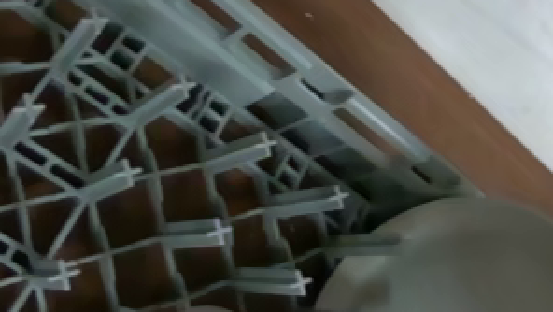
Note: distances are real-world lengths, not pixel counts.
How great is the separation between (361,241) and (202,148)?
12.3cm

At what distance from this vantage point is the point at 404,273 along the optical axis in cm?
38.8

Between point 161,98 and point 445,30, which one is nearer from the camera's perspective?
point 161,98

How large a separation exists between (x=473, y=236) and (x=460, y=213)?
0.016 meters

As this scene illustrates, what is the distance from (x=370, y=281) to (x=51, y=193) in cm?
20.5

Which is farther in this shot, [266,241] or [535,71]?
[535,71]

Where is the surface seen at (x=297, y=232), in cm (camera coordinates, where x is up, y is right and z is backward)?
(-5.2, 1.5, -41.9)

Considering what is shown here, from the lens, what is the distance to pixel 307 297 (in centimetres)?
41.3

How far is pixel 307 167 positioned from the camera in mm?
421

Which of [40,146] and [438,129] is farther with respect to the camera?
[438,129]

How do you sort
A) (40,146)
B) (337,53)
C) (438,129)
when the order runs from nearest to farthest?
(40,146)
(337,53)
(438,129)

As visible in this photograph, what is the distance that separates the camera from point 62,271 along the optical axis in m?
0.331

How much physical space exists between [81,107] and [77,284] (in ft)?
0.332

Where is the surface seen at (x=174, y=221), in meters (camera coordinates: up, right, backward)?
(-0.040, -0.062, -0.379)

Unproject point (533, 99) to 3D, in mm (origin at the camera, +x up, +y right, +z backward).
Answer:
(49, 224, -519)

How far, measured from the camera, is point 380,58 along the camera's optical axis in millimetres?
501

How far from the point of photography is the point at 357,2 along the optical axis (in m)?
0.497

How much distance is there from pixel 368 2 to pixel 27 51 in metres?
0.278

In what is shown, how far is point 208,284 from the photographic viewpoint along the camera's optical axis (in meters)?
0.382

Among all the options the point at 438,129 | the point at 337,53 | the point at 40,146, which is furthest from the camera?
the point at 438,129

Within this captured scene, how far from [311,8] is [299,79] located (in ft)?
0.451

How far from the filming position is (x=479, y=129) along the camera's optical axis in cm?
54.6

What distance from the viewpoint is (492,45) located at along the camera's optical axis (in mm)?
489
